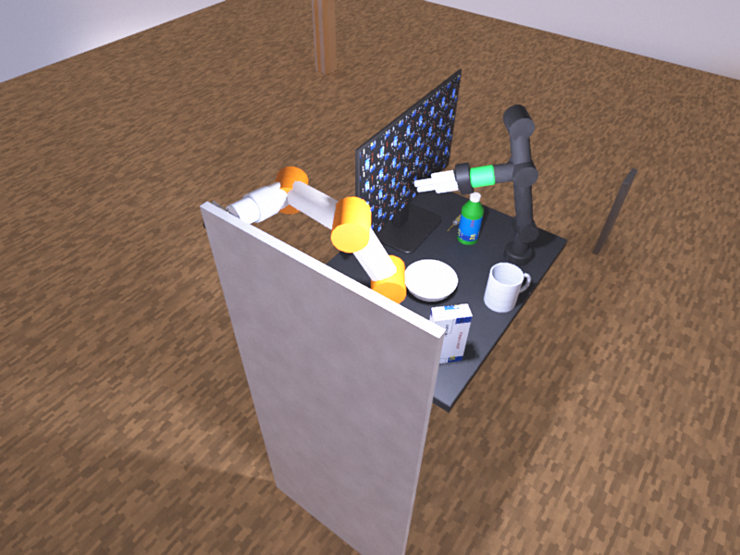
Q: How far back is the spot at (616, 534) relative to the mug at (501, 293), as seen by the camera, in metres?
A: The spot at (616, 534) is 0.54 m farther back.
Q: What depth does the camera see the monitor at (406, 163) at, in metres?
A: Its depth is about 1.51 m.
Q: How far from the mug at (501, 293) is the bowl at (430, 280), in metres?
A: I'd say 0.22 m.
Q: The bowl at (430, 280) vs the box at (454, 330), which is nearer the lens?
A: Closer: the box
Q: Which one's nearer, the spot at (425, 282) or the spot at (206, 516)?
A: It looks like the spot at (425, 282) is nearer.
